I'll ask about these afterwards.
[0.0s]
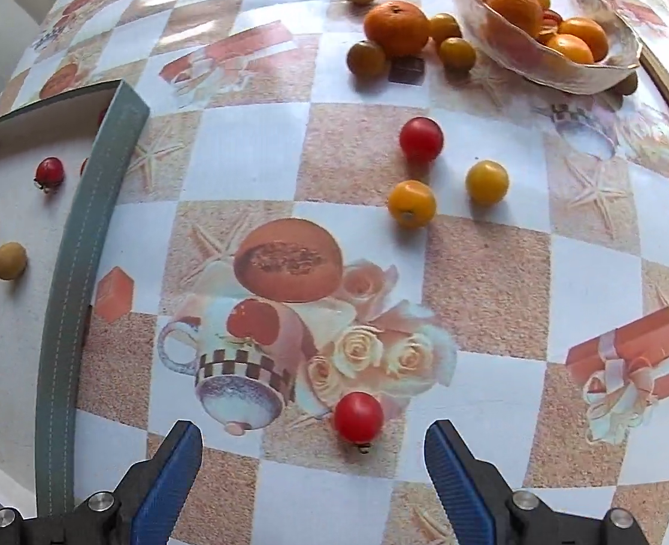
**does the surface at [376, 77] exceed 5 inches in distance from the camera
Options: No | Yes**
Yes

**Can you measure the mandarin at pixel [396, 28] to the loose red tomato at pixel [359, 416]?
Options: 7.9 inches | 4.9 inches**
7.9 inches

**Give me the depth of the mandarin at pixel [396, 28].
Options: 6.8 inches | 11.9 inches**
6.8 inches

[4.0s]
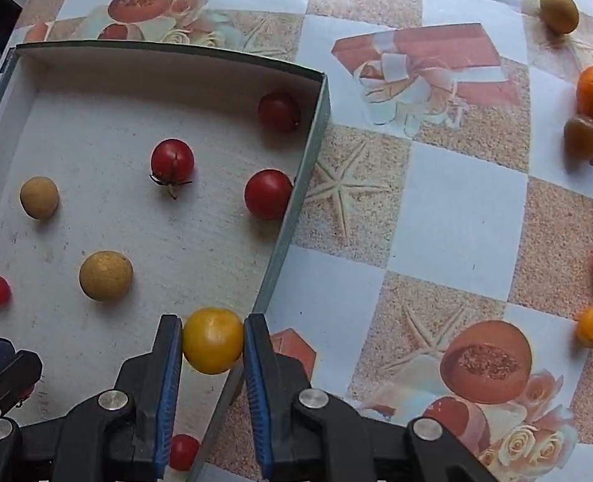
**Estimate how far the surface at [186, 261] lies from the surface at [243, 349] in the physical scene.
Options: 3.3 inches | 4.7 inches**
3.3 inches

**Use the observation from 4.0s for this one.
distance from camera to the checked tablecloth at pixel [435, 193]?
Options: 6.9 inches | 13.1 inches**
6.9 inches

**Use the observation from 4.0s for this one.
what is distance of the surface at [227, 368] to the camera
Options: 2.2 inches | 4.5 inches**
4.5 inches

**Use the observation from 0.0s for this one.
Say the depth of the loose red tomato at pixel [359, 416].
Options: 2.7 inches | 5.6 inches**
5.6 inches

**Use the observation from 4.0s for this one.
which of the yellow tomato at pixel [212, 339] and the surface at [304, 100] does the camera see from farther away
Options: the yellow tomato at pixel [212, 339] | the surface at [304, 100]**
the surface at [304, 100]

